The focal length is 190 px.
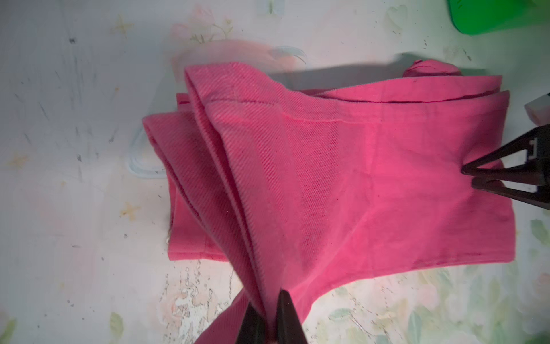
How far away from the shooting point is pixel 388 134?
260 mm

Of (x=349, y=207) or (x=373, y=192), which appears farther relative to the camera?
(x=373, y=192)

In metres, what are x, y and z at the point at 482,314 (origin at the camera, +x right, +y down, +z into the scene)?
(0.346, 0.197, 0.309)

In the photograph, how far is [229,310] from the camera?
0.109 m

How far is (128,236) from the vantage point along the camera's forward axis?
24.3 cm

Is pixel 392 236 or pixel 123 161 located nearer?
pixel 123 161

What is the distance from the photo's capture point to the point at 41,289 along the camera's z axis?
0.230m

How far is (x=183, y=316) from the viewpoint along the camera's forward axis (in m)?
0.250

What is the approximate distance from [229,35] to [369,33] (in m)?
0.206

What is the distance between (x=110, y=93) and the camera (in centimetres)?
24.1

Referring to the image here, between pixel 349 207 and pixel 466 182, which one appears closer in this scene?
pixel 349 207

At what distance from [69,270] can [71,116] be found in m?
0.176

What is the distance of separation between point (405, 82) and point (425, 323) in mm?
337

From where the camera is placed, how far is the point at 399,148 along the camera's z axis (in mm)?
264

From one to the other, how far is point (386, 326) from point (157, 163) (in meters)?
0.391

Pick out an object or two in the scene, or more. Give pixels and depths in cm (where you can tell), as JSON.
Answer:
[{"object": "cloth", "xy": [341, 178], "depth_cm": 22.4}, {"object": "green mesh basket", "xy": [491, 18]}]

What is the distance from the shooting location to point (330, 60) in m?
0.277

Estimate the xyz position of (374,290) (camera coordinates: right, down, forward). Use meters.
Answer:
(0.156, 0.148, 0.283)
